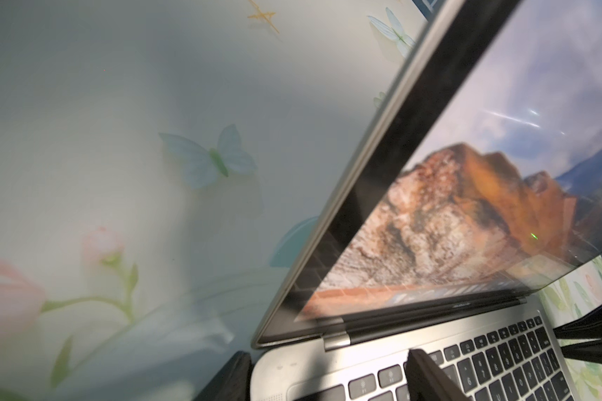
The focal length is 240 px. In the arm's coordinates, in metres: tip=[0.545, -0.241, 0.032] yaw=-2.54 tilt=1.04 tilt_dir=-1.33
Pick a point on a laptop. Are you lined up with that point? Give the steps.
Laptop: pixel (450, 228)
Spot straight below the gripper: (312, 353)
Offset right in the picture ≈ 0.019 m
Offset up in the picture ≈ 0.037 m
Picture right, in the arm's axes = (cos(yaw), sin(yaw)) = (cos(-2.54), sin(-2.54)) = (-0.824, -0.566)
Picture up, in the arm's axes = (-sin(yaw), cos(yaw)) = (0.566, -0.824)
Move = offset right × picture right + offset up × picture up = 0.019 × (-0.824, -0.566) + 0.037 × (0.566, -0.824) = (0.005, -0.041) m
Goal = tip + move = (0.545, -0.241) + (0.005, -0.041) = (0.550, -0.282) m
Distance to move = √(0.005² + (-0.041)²) = 0.041 m
Lined up (within 0.02 m)? 0.041 ≥ 0.02, so no
